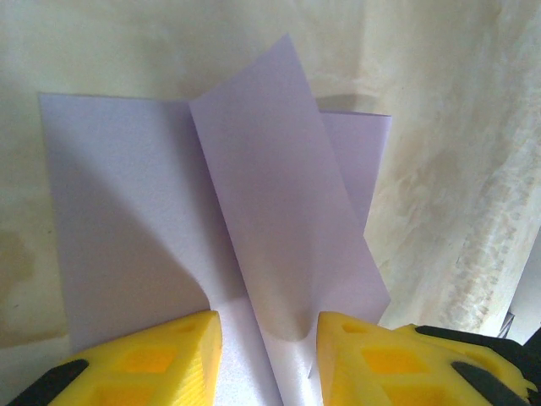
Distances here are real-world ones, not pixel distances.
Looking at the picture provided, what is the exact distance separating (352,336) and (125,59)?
0.073 metres

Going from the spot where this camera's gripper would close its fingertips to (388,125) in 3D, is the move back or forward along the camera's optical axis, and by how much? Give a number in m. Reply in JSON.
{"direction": "forward", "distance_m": 0.027}

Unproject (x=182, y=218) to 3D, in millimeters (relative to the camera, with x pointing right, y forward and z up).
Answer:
(-19, 76, -3)

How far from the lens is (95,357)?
2.61 inches

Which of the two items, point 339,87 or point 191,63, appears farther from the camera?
point 339,87

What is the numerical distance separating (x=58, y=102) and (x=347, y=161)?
83mm

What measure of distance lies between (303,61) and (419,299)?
176mm

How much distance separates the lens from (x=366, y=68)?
0.103 metres

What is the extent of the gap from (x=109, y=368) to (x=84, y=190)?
3.4 cm

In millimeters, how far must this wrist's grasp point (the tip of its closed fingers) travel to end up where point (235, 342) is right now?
15

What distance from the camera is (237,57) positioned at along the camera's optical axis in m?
0.073

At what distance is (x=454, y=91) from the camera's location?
0.149 m

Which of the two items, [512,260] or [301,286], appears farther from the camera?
[512,260]

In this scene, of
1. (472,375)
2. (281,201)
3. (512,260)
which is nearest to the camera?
(472,375)

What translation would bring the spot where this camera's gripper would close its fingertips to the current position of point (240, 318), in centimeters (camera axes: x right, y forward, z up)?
(-0.8, 0.6, 0.0)

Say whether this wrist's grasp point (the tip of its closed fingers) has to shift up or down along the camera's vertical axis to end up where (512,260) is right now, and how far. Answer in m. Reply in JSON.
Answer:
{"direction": "down", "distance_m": 0.030}

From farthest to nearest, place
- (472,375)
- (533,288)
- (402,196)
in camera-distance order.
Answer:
1. (533,288)
2. (402,196)
3. (472,375)

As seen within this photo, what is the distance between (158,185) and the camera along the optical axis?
7.0cm

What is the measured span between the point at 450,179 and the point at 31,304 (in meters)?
0.188

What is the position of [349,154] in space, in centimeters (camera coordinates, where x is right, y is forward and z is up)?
(2.8, 11.0, 1.7)

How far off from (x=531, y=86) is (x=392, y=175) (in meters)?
0.173

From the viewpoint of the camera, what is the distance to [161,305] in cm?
8.0

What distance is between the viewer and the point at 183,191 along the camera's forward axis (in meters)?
0.074

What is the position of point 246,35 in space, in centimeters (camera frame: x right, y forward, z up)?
(-0.4, 7.2, 3.7)

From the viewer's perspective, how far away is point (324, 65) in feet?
0.297

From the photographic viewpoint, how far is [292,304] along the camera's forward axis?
0.317 ft

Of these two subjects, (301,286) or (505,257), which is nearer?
(301,286)
